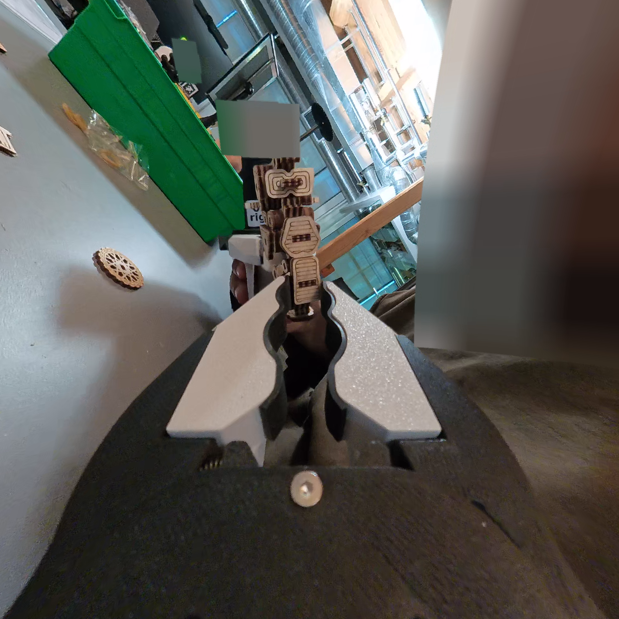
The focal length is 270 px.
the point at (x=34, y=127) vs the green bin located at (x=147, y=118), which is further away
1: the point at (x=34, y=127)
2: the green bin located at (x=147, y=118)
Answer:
2
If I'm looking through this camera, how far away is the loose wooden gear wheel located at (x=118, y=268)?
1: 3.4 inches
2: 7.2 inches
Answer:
2
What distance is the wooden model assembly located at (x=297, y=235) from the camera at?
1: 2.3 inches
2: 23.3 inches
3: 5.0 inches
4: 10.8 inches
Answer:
3
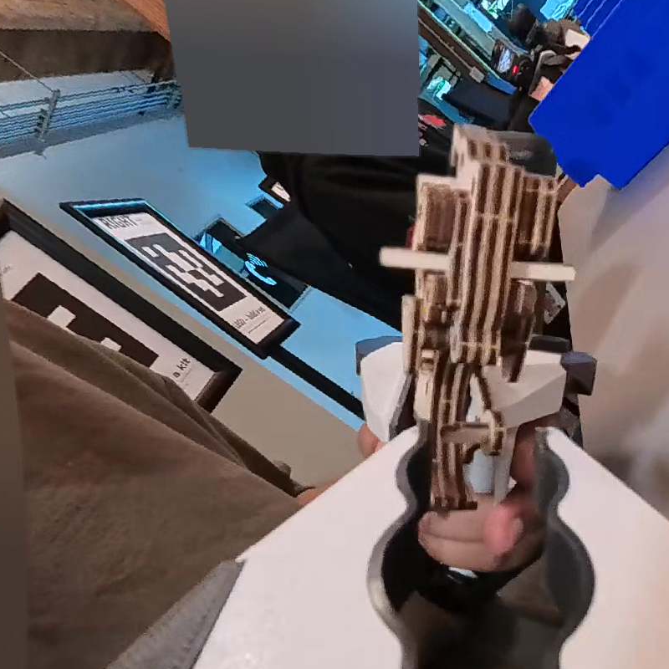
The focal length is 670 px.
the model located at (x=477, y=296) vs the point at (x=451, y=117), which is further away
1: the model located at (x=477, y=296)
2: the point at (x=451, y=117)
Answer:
2
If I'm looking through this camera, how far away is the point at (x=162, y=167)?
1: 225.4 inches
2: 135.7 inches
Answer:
1
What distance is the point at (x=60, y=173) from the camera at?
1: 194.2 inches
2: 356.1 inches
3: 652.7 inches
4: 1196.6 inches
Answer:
1
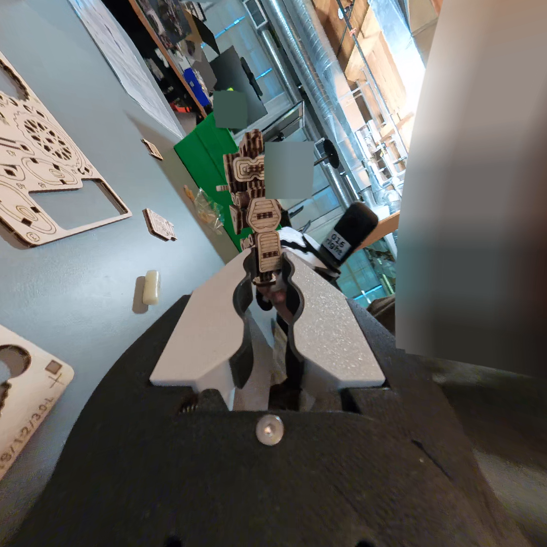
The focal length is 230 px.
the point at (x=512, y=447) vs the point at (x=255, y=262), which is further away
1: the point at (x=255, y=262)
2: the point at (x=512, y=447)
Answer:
2
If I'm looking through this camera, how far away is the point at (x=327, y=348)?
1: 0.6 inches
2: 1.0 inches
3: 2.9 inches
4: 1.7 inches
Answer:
3
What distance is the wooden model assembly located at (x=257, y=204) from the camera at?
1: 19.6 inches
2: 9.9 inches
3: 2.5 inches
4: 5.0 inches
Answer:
4
